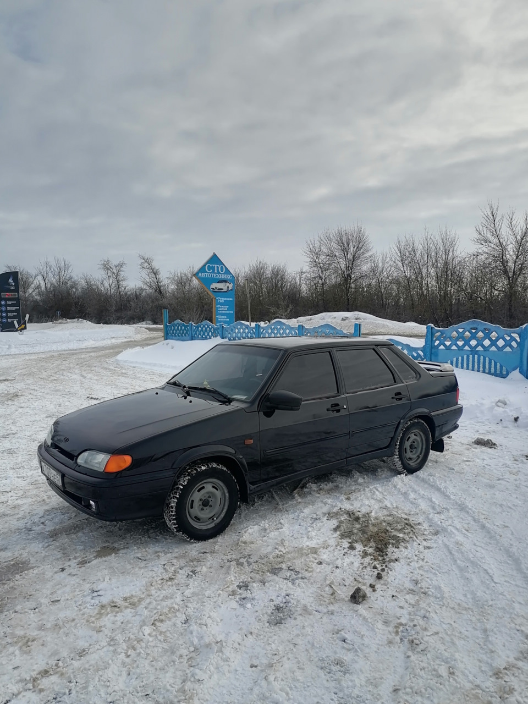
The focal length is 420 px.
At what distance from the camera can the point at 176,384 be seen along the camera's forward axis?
4.63m

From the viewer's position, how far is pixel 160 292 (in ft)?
225

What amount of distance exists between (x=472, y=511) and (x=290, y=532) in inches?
69.6

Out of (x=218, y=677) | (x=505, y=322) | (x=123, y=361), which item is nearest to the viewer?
(x=218, y=677)

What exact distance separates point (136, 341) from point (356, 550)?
28.1 m

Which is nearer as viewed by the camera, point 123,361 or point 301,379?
point 301,379

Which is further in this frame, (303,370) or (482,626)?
(303,370)

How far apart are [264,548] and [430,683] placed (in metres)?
1.50

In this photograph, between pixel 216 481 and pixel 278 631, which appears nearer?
pixel 278 631

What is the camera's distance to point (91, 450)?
3289mm

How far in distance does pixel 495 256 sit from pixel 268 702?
32.2 metres

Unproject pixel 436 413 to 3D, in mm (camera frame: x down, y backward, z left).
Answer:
(760, -5246, -2143)

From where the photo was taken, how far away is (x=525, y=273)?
27922 millimetres

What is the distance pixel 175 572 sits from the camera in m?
3.05

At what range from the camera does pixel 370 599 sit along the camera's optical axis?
275 cm

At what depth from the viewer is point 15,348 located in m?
24.1

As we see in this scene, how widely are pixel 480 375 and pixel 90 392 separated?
30.0ft

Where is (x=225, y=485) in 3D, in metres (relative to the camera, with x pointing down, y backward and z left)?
(1.11, -3.52, 0.32)

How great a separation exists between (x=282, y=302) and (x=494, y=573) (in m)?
45.7

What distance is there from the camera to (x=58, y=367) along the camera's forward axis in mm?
15102

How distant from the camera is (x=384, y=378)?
192 inches

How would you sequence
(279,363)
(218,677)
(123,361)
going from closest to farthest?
(218,677) < (279,363) < (123,361)

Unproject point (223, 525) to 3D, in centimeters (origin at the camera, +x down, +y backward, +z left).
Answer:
(145, -353, 34)
